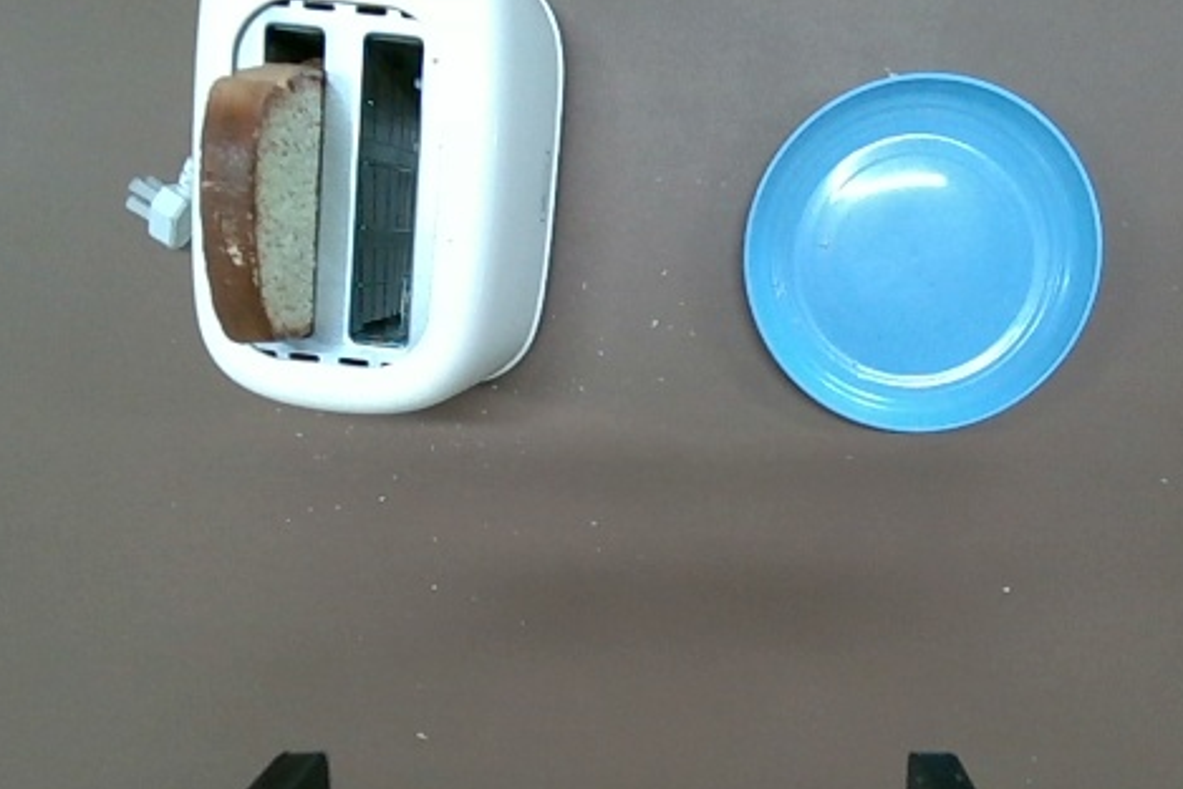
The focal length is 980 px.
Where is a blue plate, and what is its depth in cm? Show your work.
Position in the image: (924, 223)
Edge pixels: (745, 252), (1101, 252)
Size in pixels = 1101 − 745 = 356 px
True size ≈ 19.8 cm
Depth = focal length × true size / size in pixels = 980 × 19.8 / 356 = 54.5 cm
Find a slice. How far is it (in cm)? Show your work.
Position in the image: (263, 114)
Edge pixels: (253, 342), (264, 67)
Size in pixels = √((264 − 253)² + (342 − 67)²) = 275 px
True size ≈ 10.1 cm
Depth = focal length × true size / size in pixels = 980 × 10.1 / 275 = 36.0 cm
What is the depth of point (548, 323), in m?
0.580
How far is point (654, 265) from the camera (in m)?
0.573
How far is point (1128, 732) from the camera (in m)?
0.616
